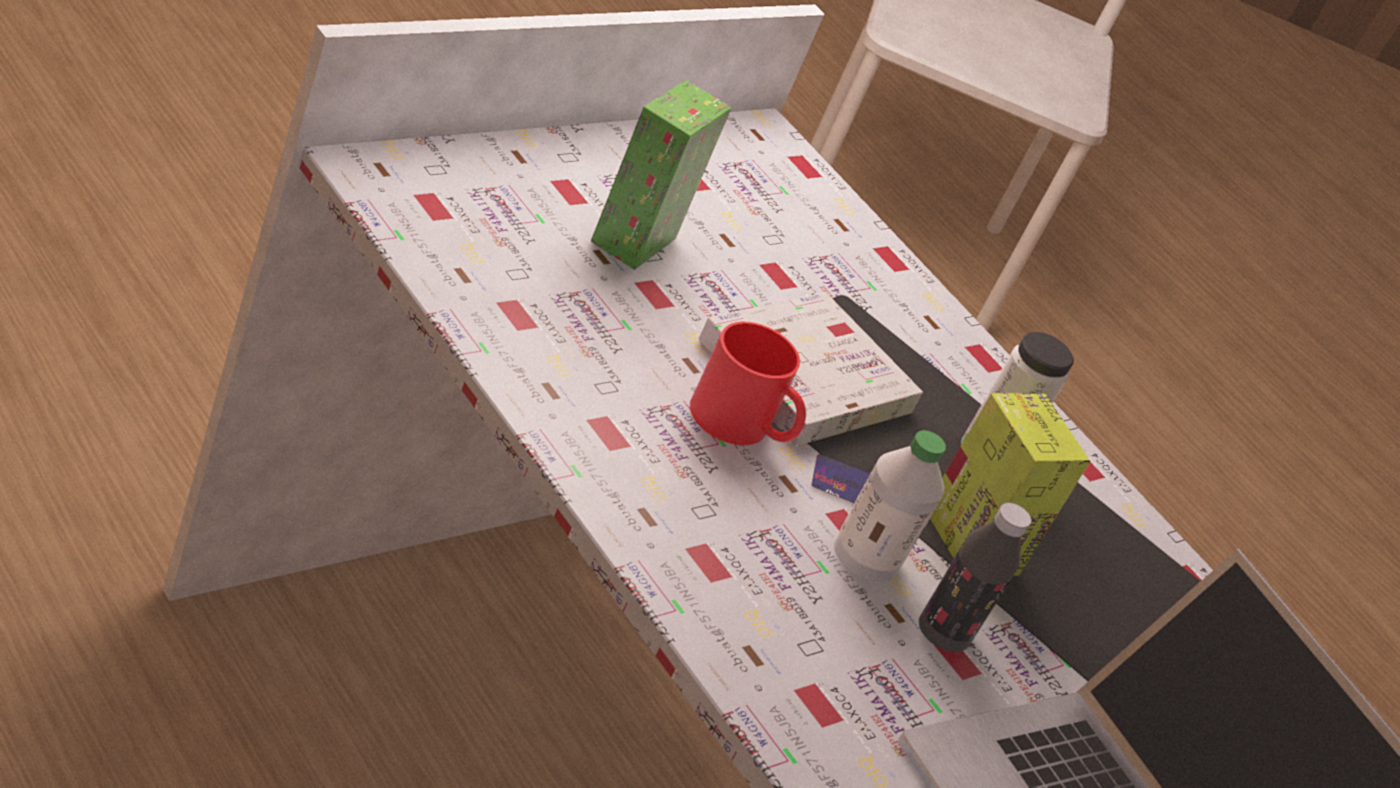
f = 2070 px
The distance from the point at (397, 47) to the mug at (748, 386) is 53 cm.
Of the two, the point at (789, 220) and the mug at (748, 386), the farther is the point at (789, 220).
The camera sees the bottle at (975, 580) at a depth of 189 cm.
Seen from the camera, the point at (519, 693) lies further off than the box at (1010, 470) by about 72 cm.
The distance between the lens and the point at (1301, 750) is 181 cm.
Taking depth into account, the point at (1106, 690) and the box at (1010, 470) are 22 cm apart.
